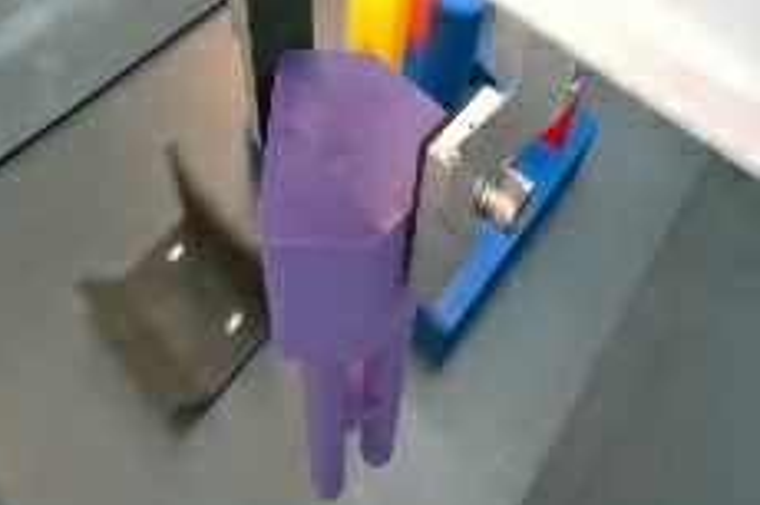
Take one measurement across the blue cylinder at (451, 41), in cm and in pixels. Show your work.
Actual size ≈ 3.2 cm
Edges: (431, 39), (473, 45)
Size in the image = √((473 − 431)² + (45 − 39)²) = 42 px
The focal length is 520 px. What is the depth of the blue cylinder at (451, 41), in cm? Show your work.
Distance from the camera = focal length × actual size / size in the image = 520 × 3.2 / 42 = 39.6 cm
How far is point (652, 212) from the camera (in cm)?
48.7
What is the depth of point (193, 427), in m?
0.39
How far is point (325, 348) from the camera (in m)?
0.13
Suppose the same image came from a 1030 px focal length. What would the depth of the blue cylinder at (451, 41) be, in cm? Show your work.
Distance from the camera = focal length × actual size / size in the image = 1030 × 3.2 / 42 = 78.5 cm
